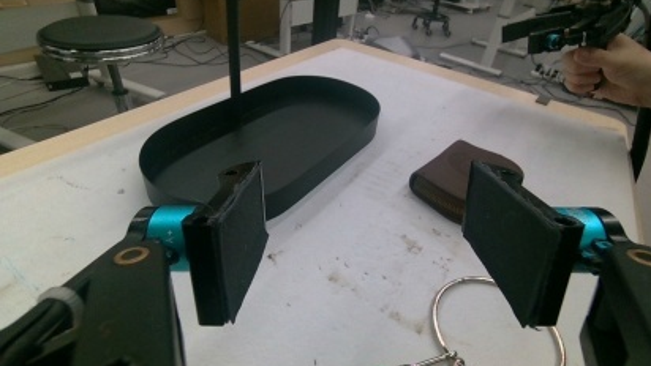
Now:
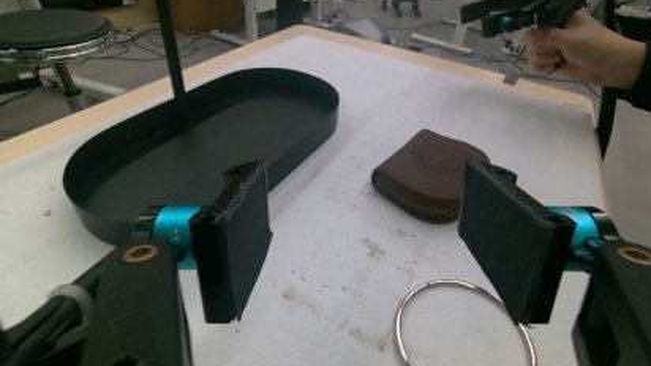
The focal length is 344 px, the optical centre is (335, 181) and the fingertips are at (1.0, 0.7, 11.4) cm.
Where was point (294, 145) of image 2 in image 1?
[339, 147]
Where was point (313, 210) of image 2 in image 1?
[355, 206]
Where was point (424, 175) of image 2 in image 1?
[460, 181]
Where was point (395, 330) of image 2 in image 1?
[432, 317]
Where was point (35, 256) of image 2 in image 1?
[112, 226]
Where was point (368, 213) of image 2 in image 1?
[406, 213]
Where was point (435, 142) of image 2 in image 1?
[470, 152]
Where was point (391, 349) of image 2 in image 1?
[427, 333]
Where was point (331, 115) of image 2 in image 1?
[371, 123]
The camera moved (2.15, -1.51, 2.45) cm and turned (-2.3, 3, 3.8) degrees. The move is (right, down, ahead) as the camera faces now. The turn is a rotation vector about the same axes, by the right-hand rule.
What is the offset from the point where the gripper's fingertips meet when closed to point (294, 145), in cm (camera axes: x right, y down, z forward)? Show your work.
In image 1: (339, 147)
Lens distortion: small
Corrected for the turn = (339, 147) rotated by (2.3, -3, -3.8) degrees = (318, 133)
Shift in x = 318 − 294 = 24 px
Pixels from centre = 318 − 335 = -17 px
Depth = (focal length × move right − pixels from centre × move ahead) ÷ shift = (344 × 2.15 − (-17) × 2.45) ÷ 24 = (739.6 − (-41.65)) ÷ 24 = 781.25 ÷ 24 = 32.6 cm
Right of the camera = (x − centre x) × depth ÷ focal length = (294 − 335) × 32.6 ÷ 344 = -3.9 cm
Down from the camera = (y − centre y) × depth ÷ focal length = (145 − 181) × 32.6 ÷ 344 = -3.4 cm
From the fingertips = (right, down, depth) − fingertips = (-3.9, -3.4, 32.6) − (1.0, 0.7, 11.4) = (-4.9, -4.1, 21.2) cm
If I closed now, would that point be between the fingertips? no
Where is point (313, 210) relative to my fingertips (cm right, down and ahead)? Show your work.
In image 1: (355, 206)
Lens distortion: small
Corrected for the turn = (355, 206) rotated by (2.3, -3, -3.8) degrees = (338, 191)
Shift in x = 338 − 313 = 25 px
Pixels from centre = 338 − 335 = 3 px
Depth = (focal length × move right − pixels from centre × move ahead) ÷ shift = (344 × 2.15 − 3 × 2.45) ÷ 25 = (739.6 − 7.35) ÷ 25 = 732.25 ÷ 25 = 29.3 cm
Right of the camera = (x − centre x) × depth ÷ focal length = (313 − 335) × 29.3 ÷ 344 = -1.9 cm
Down from the camera = (y − centre y) × depth ÷ focal length = (210 − 181) × 29.3 ÷ 344 = 2.5 cm
From the fingertips = (right, down, depth) − fingertips = (-1.9, 2.5, 29.3) − (1.0, 0.7, 11.4) = (-2.9, 1.8, 17.9) cm
If I closed now, would that point be between the fingertips? no
